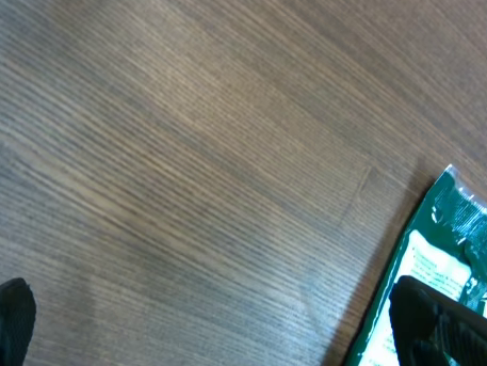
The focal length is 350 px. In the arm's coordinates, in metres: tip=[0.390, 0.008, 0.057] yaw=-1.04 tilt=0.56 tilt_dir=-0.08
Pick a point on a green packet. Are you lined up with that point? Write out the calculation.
Green packet: pixel (460, 250)
Where the gripper would land: (161, 247)
Error right in the picture ~ 0.193 m
Error up in the picture ~ -0.013 m
Picture right, in the arm's axes = (cos(yaw), sin(yaw)) = (cos(-1.04), sin(-1.04)) = (0.506, -0.862)
Picture up, in the arm's axes = (-sin(yaw), cos(yaw)) = (0.862, 0.506)
Move = error right * picture right + error up * picture up = 0.193 * (0.506, -0.862) + (-0.013) * (0.862, 0.506) = (0.086, -0.173) m
New position = tip + move = (0.390, 0.008) + (0.086, -0.173) = (0.476, -0.165) m
Length of the move = sqrt(0.086**2 + (-0.173)**2) = 0.193 m
Lined up (within 0.02 m)? 0.193 >= 0.02, so no
